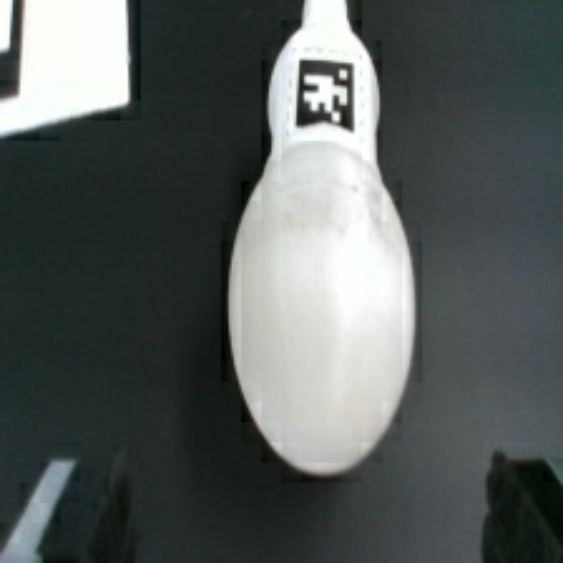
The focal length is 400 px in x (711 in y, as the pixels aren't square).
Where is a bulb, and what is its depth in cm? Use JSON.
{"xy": [320, 295], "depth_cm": 10.5}
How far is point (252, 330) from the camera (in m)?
0.113
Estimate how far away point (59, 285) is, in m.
0.161
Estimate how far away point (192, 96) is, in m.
0.188
